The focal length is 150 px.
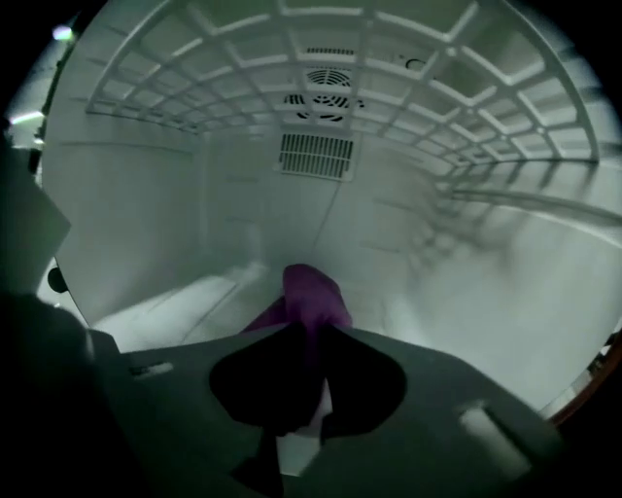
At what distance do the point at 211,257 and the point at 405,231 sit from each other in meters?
0.309

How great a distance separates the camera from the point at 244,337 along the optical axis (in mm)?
74

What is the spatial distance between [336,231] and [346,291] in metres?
0.093

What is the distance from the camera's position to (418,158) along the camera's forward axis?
0.470 feet

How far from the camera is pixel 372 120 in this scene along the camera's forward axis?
131 mm

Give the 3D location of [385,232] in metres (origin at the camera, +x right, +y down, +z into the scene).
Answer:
(0.097, -0.023, 0.183)

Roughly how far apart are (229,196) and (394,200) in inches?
8.98

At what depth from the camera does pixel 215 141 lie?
16.7cm

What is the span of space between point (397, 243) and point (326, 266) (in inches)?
4.18

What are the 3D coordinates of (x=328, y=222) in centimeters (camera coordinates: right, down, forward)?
(2.2, -3.7, 19.0)

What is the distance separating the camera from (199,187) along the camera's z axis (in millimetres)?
187

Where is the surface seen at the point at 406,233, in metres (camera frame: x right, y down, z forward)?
(0.127, -0.022, 0.178)

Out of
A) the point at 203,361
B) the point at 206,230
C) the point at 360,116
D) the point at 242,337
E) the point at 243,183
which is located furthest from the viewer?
the point at 206,230

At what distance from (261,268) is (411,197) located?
23.7 cm

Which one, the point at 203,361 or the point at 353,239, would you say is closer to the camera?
the point at 203,361

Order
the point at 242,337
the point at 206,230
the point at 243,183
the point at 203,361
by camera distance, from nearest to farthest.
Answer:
the point at 203,361
the point at 242,337
the point at 243,183
the point at 206,230

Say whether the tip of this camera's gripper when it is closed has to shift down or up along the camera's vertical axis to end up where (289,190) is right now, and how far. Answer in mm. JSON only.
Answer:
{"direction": "up", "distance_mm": 132}

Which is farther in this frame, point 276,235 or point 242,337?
point 276,235

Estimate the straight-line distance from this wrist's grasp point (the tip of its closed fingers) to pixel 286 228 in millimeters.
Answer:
129

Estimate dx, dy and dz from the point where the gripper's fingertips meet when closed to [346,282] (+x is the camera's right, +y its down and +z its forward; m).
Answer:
(0.058, -0.005, 0.108)

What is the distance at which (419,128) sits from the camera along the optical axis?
123 mm

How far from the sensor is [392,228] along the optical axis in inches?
7.06

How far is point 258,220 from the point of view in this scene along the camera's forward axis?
20.2cm

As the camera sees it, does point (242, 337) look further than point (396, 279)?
No

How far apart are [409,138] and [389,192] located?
0.071 meters

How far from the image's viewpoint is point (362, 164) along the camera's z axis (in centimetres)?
16.0

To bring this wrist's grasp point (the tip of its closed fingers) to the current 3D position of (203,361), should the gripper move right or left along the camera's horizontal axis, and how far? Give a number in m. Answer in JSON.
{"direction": "left", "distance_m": 0.040}
